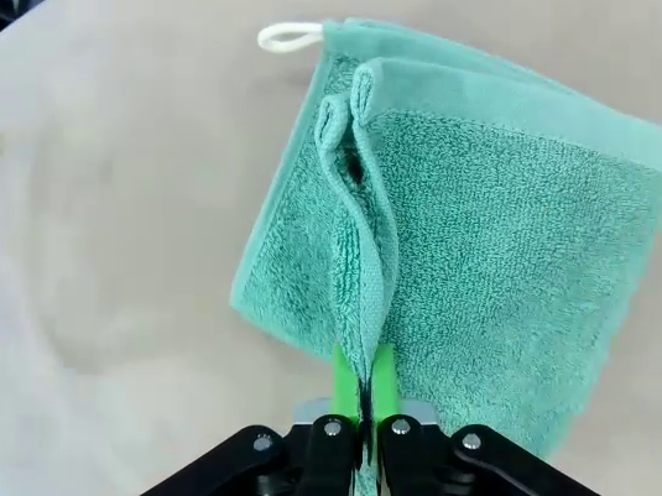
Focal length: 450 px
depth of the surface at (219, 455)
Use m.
0.095 meters

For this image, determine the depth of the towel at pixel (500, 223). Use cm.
17.1 centimeters

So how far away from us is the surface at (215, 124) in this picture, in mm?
237 millimeters

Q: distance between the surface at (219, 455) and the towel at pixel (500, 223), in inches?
5.3 inches

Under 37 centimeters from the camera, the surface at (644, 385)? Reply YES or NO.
YES

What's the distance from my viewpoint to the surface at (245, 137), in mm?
233 millimeters

